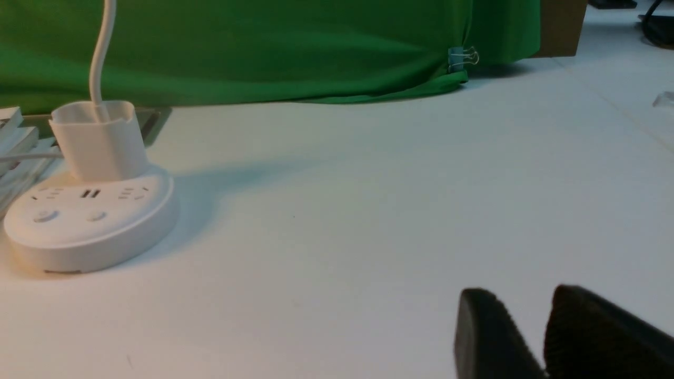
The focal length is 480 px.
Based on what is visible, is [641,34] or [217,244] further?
[641,34]

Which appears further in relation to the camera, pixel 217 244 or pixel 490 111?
pixel 490 111

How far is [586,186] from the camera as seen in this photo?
15.41 inches

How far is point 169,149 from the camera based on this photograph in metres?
0.493

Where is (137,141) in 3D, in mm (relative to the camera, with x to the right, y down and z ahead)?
(-161, -43, 367)

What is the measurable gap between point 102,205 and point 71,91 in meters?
0.309

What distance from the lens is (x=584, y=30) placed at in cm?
76.5

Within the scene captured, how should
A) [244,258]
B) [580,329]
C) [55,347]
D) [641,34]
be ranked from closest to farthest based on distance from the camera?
[580,329] → [55,347] → [244,258] → [641,34]

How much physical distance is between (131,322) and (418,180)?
24.4cm

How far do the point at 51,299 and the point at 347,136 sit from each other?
0.293 metres

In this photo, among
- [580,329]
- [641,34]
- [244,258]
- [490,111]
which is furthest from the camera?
[641,34]

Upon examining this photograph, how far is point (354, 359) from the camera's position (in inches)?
10.10

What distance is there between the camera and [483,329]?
92 millimetres

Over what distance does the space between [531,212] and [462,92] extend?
254 millimetres

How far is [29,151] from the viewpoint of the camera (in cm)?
46.5

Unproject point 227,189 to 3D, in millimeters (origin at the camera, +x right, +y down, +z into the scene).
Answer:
(-104, -8, 417)

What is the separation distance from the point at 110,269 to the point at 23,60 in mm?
374

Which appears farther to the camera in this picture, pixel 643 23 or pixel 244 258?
pixel 643 23

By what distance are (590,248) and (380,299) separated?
0.151 m

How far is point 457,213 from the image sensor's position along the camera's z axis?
0.366m

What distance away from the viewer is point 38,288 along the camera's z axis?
0.324m

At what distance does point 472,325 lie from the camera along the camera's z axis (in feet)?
0.313

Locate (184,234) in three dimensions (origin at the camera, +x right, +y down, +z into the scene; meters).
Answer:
(-0.124, 0.028, 0.363)
